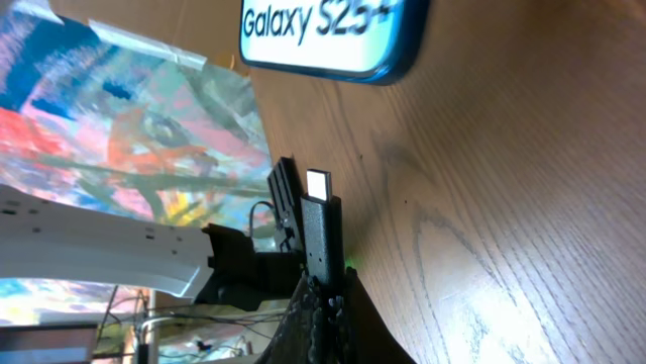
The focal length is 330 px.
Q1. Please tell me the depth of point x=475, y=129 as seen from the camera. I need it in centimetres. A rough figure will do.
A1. 29 cm.

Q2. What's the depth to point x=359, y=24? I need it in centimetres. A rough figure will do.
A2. 7 cm.

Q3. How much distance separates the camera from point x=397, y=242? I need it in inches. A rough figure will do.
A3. 14 in.

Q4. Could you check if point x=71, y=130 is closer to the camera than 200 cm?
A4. Yep.

